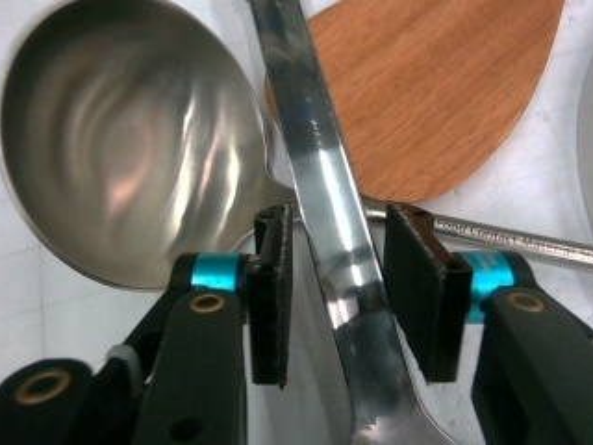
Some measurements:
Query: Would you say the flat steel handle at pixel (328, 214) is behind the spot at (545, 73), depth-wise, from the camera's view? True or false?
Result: False.
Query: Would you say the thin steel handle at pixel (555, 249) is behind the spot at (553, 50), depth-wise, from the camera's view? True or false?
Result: False.
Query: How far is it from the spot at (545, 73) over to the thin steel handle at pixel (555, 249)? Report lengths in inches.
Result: ~3.1in.
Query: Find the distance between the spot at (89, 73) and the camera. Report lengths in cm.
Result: ~9.2cm.
